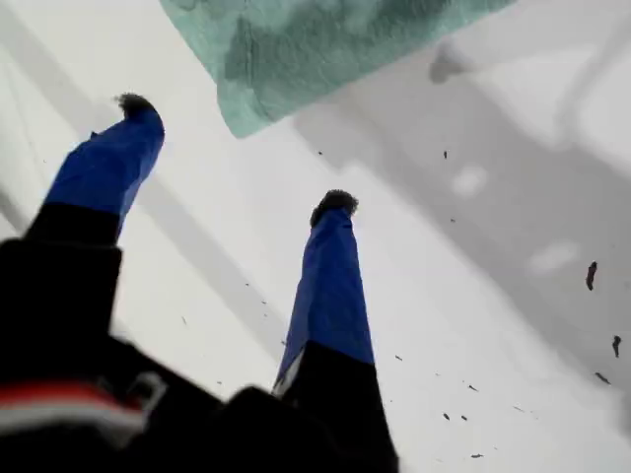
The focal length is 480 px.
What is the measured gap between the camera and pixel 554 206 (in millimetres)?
149

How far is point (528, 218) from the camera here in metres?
0.15
